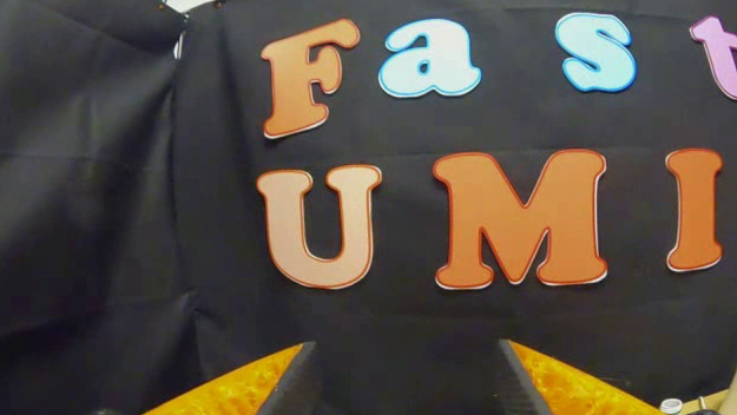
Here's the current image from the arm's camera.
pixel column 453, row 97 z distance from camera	30 inches
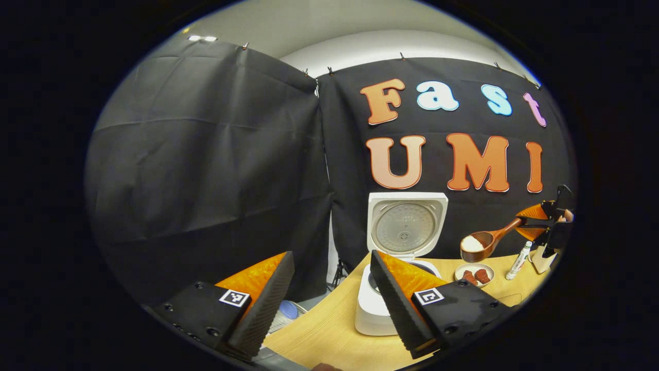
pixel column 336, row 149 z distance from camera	40 inches
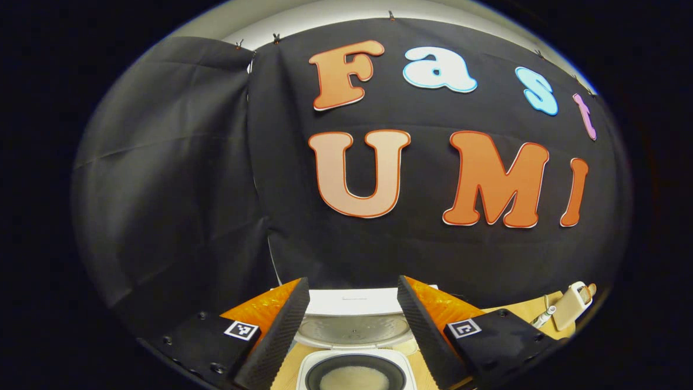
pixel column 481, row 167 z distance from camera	16 inches
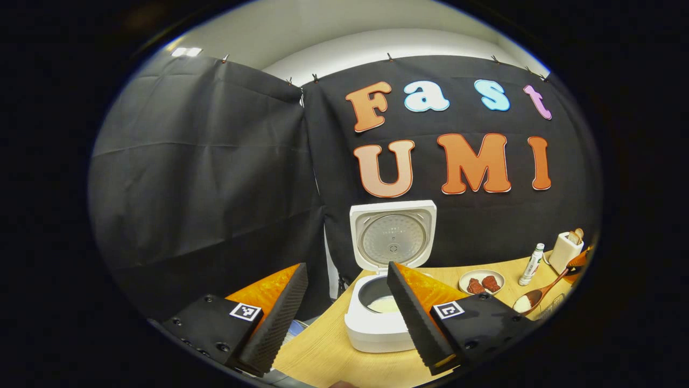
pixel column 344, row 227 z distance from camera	42 inches
